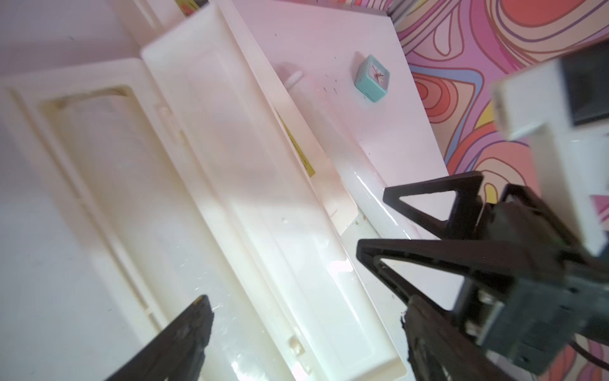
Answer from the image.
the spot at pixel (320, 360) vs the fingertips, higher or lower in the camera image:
lower
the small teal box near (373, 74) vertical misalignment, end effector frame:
8.4 centimetres up
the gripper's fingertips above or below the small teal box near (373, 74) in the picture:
below
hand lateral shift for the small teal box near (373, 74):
13.0 centimetres right
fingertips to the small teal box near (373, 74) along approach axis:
39.1 centimetres
